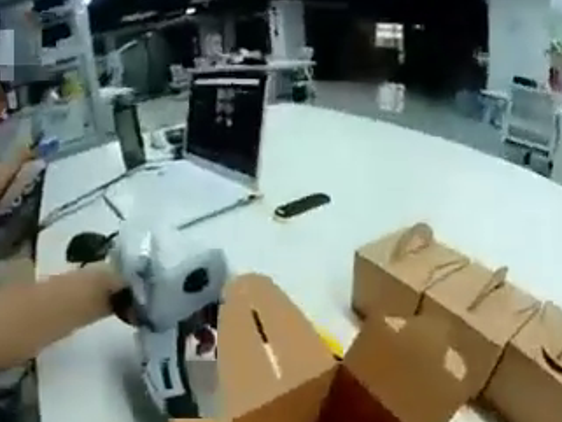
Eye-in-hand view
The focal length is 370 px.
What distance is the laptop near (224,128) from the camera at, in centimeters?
~79.0 centimeters
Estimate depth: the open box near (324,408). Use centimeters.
~26.5 centimeters
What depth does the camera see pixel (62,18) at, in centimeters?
~265.8 centimeters
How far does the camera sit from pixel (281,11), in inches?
~196.3 inches
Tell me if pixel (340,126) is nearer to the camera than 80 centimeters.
No
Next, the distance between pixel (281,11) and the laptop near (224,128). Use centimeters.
~507.2 centimeters
